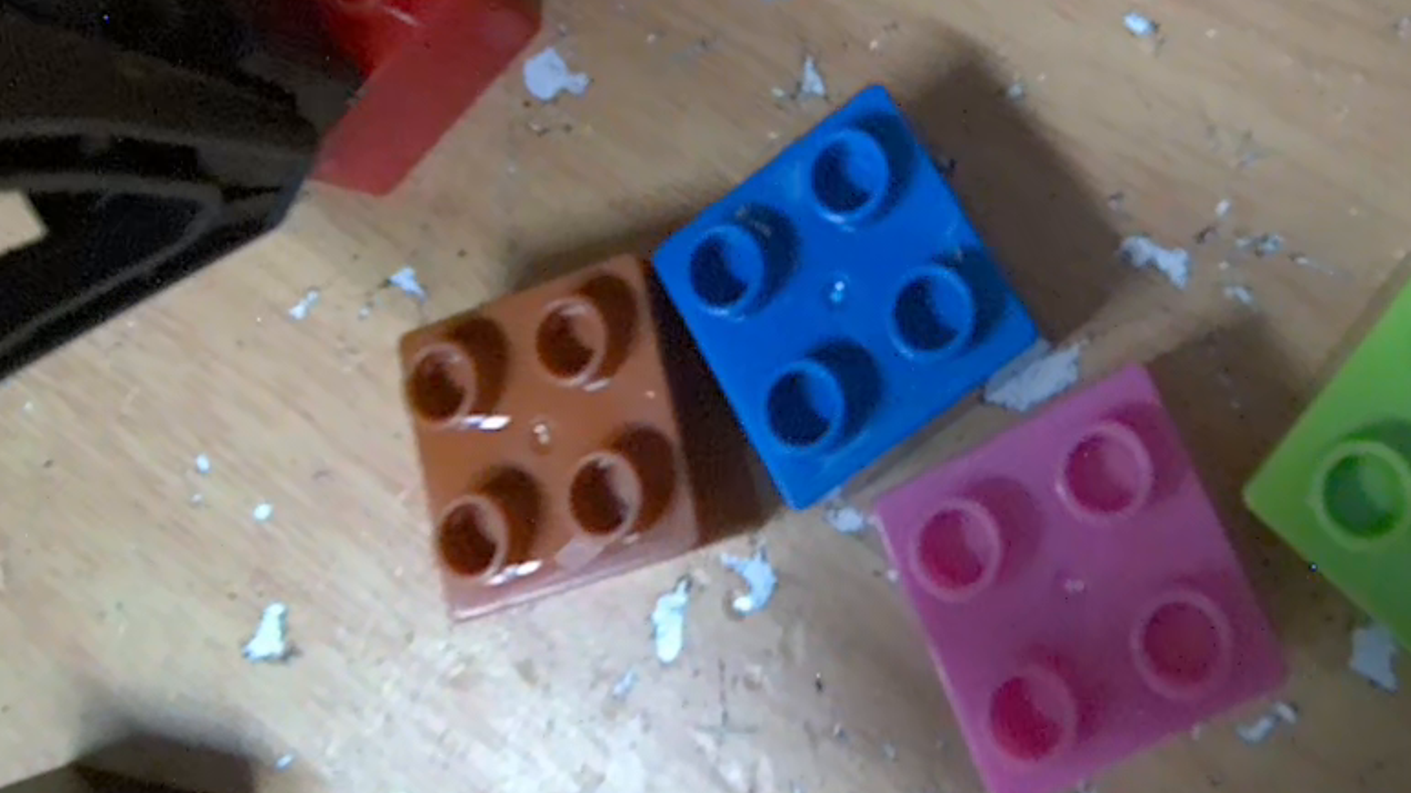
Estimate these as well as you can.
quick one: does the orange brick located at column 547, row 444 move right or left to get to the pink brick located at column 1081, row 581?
right
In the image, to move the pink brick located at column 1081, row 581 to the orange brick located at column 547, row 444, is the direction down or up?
up
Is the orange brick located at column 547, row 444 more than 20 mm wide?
yes
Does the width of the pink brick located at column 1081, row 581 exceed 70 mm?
no
